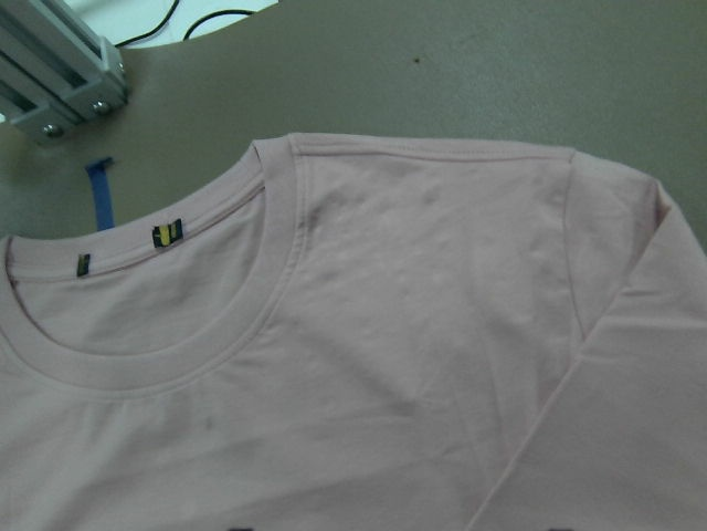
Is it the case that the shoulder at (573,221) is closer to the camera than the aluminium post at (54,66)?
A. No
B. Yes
B. Yes
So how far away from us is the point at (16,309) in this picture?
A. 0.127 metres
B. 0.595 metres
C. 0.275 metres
C. 0.275 metres
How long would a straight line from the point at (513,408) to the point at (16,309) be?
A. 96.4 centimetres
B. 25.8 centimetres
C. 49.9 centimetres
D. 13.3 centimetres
B. 25.8 centimetres
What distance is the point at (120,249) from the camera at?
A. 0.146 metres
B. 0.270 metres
B. 0.270 metres
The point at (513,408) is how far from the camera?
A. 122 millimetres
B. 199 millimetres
B. 199 millimetres
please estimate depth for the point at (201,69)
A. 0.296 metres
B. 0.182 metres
A. 0.296 metres
